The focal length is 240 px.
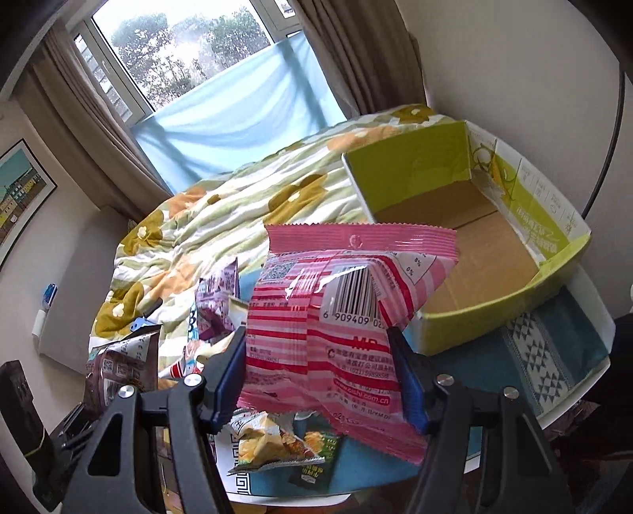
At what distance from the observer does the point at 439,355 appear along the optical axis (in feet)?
0.831

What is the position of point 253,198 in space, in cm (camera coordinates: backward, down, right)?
(-92.7, -29.2, -26.3)

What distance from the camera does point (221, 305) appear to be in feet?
1.151

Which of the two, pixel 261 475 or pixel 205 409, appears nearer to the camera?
pixel 205 409

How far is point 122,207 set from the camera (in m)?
1.155

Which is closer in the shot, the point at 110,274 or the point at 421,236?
the point at 421,236

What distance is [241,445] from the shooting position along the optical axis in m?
0.213

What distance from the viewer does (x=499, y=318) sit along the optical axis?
19.2cm

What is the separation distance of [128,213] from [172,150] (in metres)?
0.507

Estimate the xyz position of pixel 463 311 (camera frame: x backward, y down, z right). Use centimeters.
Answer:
(-16.2, 3.2, 11.3)

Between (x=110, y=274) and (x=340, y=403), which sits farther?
(x=110, y=274)

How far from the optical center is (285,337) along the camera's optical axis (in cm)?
9.9

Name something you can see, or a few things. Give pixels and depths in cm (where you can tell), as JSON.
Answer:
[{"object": "pink packet", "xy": [340, 327], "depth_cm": 9.6}, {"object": "green box", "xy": [495, 253], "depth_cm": 28.6}, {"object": "table", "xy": [569, 380]}]

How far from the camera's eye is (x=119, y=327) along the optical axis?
733 millimetres

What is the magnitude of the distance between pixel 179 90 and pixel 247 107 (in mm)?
454

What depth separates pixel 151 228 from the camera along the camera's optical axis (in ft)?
3.348

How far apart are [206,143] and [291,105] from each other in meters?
0.564

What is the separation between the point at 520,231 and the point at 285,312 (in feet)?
1.228
